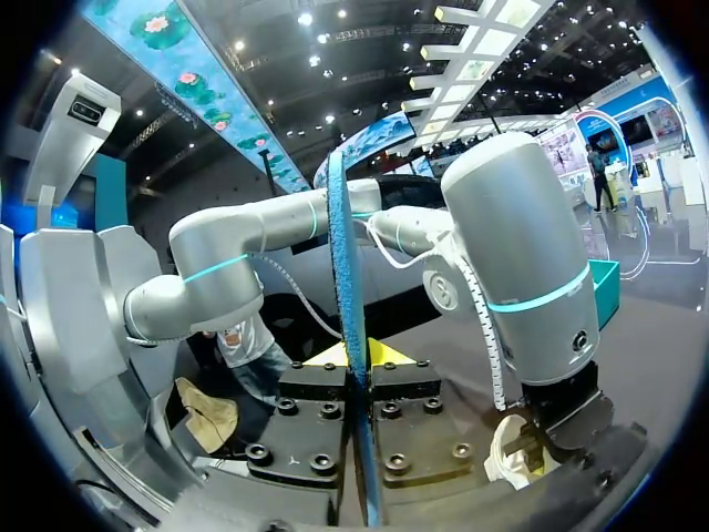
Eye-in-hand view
### depth check: point column 227, row 123 vs point column 201, row 88, which is farther
Point column 227, row 123.

### depth check: point column 476, row 125 vs point column 402, row 324, which is farther
Point column 476, row 125.

### depth check: point column 370, row 297 vs point column 513, row 356, which is farther
Point column 370, row 297.

### Could you estimate how far point column 419, row 150 is from the camera? Roughly is fine.
Around 679 cm.

### Find the real distance, not the image one, between point column 513, row 356 and point column 419, row 150. Roughly is fine.
Around 768 cm.

